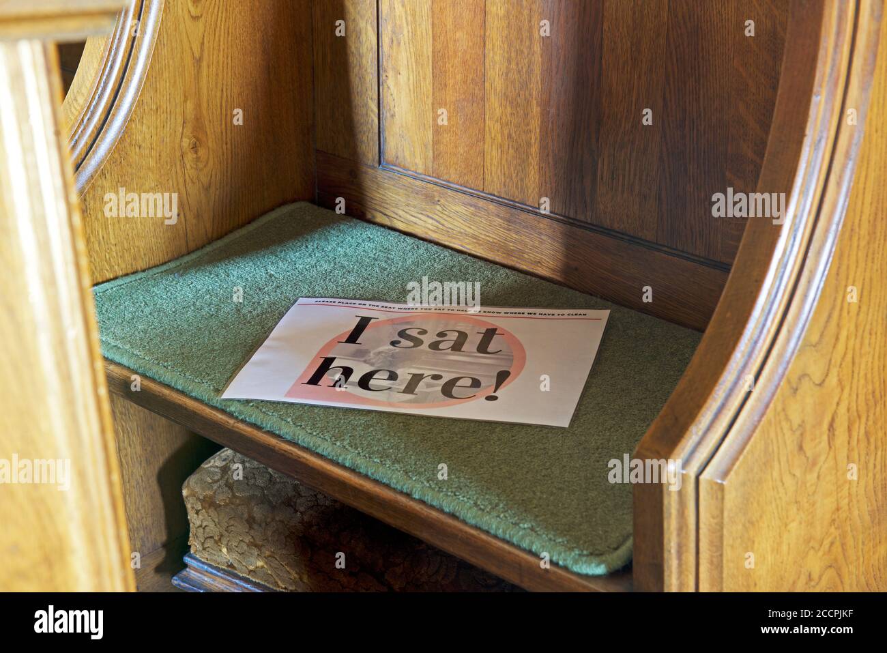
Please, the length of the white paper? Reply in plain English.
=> 30 centimetres.
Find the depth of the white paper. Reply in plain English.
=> It's 131 centimetres away.
